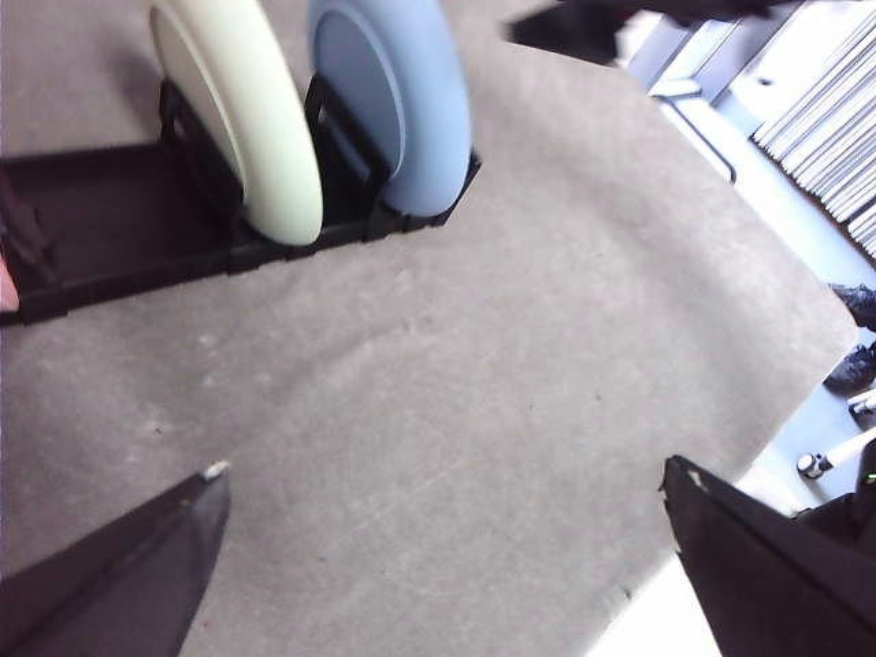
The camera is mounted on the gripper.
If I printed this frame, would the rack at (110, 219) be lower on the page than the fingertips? no
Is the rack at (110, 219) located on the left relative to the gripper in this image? yes
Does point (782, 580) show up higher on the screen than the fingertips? no
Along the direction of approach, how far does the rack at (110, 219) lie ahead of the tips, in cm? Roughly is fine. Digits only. 31
